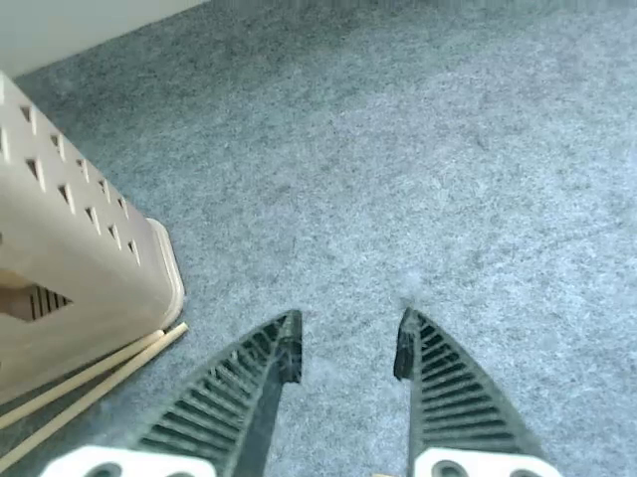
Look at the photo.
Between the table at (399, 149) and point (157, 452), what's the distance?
Roughly 0.230 metres
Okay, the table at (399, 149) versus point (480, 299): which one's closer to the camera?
Point (480, 299)
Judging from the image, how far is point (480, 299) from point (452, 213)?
Roughly 0.052 metres
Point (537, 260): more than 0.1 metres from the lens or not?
Yes
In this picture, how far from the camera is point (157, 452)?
Roughly 0.078 metres
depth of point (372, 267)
Roughly 0.241 metres
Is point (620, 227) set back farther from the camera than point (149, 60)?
No
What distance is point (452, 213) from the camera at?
Roughly 0.249 metres
